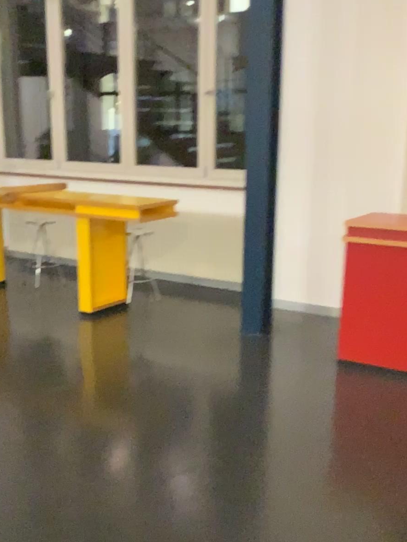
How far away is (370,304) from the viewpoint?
4378mm

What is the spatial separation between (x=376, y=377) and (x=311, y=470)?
1319mm

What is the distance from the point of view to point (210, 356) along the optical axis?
4506 millimetres

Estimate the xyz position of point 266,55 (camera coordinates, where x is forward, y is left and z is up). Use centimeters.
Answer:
(485, -41, 139)

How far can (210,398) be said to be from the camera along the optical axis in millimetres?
3860

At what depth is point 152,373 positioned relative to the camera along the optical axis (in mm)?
4203

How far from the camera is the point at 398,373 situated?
4285 mm

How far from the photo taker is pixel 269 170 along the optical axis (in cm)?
500

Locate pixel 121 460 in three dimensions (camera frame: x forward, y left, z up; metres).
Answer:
(3.14, 0.36, -0.83)

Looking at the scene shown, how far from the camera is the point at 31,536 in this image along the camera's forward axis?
2.54m

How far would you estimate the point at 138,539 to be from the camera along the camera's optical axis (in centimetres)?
253

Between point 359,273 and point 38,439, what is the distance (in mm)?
2144

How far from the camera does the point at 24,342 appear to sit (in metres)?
4.77

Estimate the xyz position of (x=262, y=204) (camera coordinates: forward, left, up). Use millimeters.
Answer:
(4985, -401, 445)
